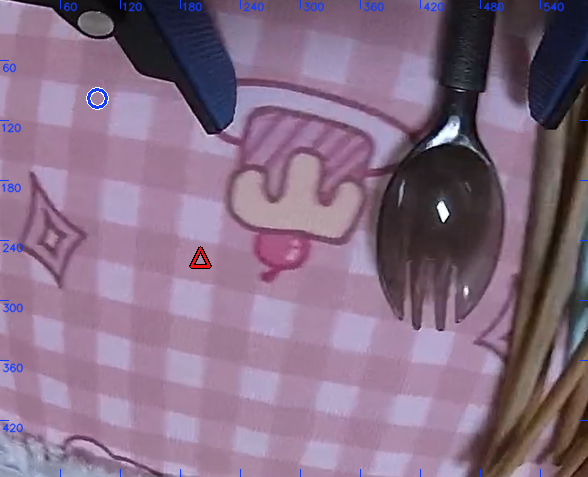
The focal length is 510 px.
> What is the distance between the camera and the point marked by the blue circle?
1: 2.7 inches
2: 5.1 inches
2
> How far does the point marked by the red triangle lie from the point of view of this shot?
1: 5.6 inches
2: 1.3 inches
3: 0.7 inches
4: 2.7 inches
1
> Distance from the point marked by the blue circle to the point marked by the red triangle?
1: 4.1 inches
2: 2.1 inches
2
